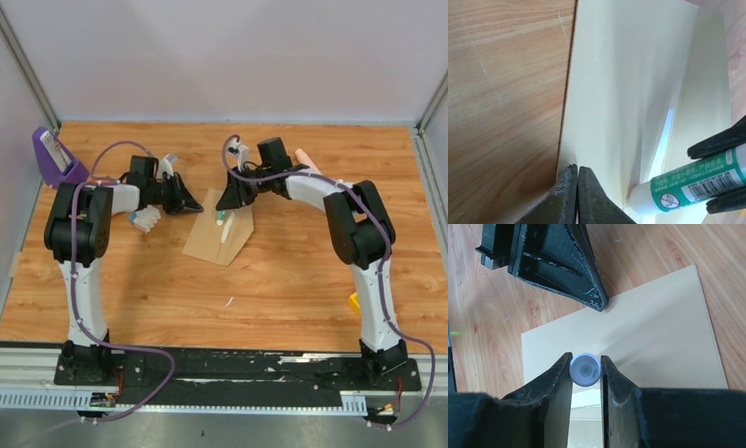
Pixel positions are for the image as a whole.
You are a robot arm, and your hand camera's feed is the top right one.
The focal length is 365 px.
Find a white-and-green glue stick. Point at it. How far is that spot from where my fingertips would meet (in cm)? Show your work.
Where the fingertips would meet: pixel (576, 175), depth ≈ 14.9 cm
White-and-green glue stick: pixel (709, 178), depth ≈ 16.4 cm
Ahead = object depth - fingertip depth = 16.4 - 14.9 = 1.5 cm
Right of the fingertips ≈ 6.0 cm
Down from the fingertips ≈ 0.3 cm
Total distance = √(ahead² + right² + down²) = √(1.5² + 6.0² + 0.3²) = 6.2 cm
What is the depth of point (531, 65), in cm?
12.1
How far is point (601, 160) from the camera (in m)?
0.170
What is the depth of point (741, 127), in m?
0.162
